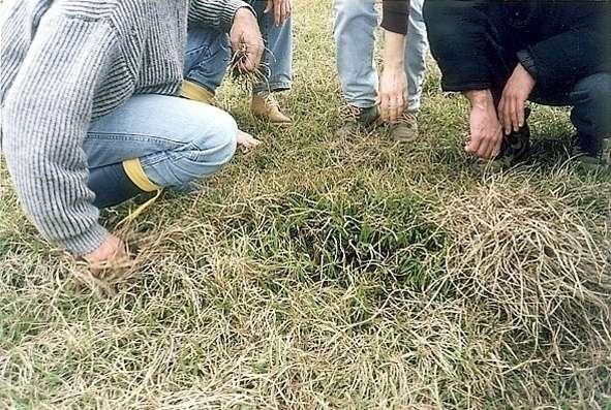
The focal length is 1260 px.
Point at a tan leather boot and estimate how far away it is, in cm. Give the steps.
Position in the image: (269, 109)
Edge pixels: (252, 98), (291, 123)
Size in pixels = sqrt((291 - 252)**2 + (123 - 98)**2) = 46 px
True size ~ 13.3 cm
Depth = focal length * true size / size in pixels = 1260 * 13.3 / 46 = 364.3 cm
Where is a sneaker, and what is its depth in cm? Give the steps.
Position in the image: (358, 121)
Edge pixels: (335, 133), (377, 111)
Size in pixels = sqrt((377 - 335)**2 + (133 - 111)**2) = 47 px
True size ~ 13.7 cm
Depth = focal length * true size / size in pixels = 1260 * 13.7 / 47 = 367.3 cm
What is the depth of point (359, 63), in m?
3.517
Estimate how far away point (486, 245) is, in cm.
290.7
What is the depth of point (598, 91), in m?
3.088
